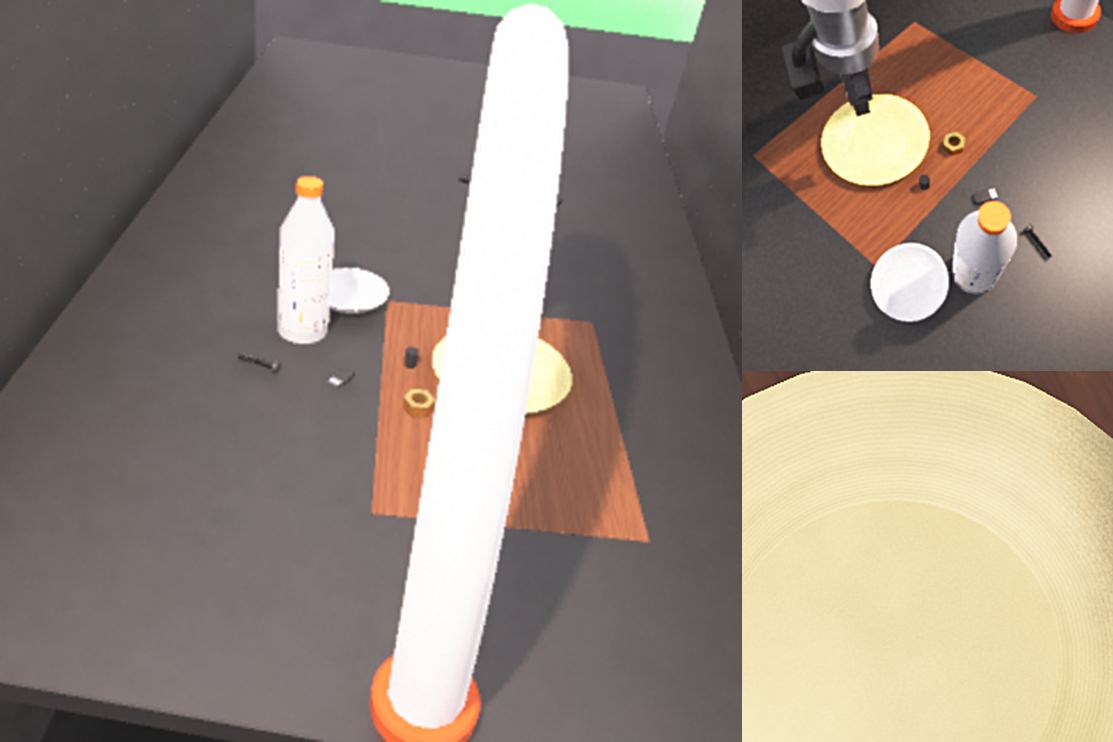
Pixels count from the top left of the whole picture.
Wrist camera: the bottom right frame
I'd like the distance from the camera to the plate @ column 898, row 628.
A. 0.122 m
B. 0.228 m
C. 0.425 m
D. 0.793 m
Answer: B
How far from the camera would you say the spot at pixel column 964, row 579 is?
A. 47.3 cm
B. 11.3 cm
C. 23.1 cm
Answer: C
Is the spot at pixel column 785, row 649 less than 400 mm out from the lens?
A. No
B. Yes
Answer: B
